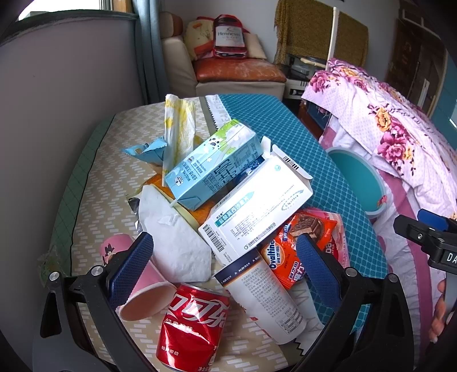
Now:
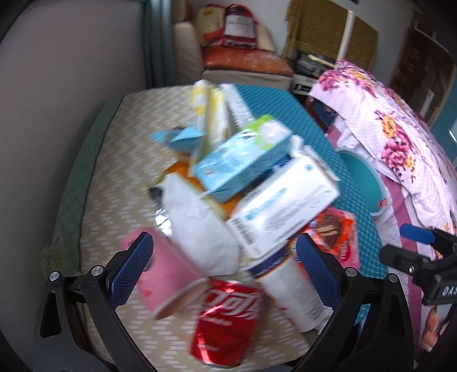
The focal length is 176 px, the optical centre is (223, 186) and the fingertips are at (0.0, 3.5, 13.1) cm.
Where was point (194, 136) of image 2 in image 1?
[160, 146]
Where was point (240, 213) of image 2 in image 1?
[210, 219]
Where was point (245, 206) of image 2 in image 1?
[215, 212]
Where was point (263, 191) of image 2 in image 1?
[232, 196]
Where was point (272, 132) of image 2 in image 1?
[237, 136]
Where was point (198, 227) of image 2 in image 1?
[169, 234]
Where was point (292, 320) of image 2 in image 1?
[266, 331]
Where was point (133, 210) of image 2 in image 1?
[116, 220]
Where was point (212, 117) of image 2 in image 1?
[182, 128]
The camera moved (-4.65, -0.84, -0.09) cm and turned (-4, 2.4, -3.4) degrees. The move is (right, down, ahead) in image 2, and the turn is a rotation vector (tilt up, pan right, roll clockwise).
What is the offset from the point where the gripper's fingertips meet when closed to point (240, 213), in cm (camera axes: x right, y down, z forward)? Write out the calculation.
Same point in image 1: (210, 219)
Lens distortion: small
Corrected for the turn = (210, 219) rotated by (4, -2.4, 3.4) degrees = (201, 206)
Shift in x = 201 - 240 = -39 px
Pixels from centre = 201 - 223 = -22 px
Depth = (focal length · move right - pixels from centre · move ahead) / shift = (176 · (-4.65) - (-22) · (-0.09)) / (-39) = (-818.4 - 1.98) / (-39) = -820.38 / (-39) = 21.0 cm
Right of the camera = (x - centre x) · depth / focal length = (240 - 223) · 21.0 / 176 = 2.0 cm
Down from the camera = (y - centre y) · depth / focal length = (213 - 186) · 21.0 / 176 = 3.2 cm
From the fingertips = (right, down, depth) - fingertips = (2.0, 3.2, 21.0) - (0.0, 3.5, 13.1) = (2.0, -0.3, 7.9) cm
Between the fingers? no
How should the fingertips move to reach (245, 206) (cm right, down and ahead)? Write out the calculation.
Same point in image 1: (215, 212)
Lens distortion: small
Corrected for the turn = (215, 212) rotated by (4, -2.4, 3.4) degrees = (207, 199)
Shift in x = 207 - 245 = -38 px
Pixels from centre = 207 - 223 = -16 px
Depth = (focal length · move right - pixels from centre · move ahead) / shift = (176 · (-4.65) - (-16) · (-0.09)) / (-38) = (-818.4 - 1.44) / (-38) = -819.84 / (-38) = 21.6 cm
Right of the camera = (x - centre x) · depth / focal length = (245 - 223) · 21.6 / 176 = 2.7 cm
Down from the camera = (y - centre y) · depth / focal length = (206 - 186) · 21.6 / 176 = 2.5 cm
From the fingertips = (right, down, depth) - fingertips = (2.7, 2.5, 21.6) - (0.0, 3.5, 13.1) = (2.7, -1.0, 8.5) cm
Between the fingers? no
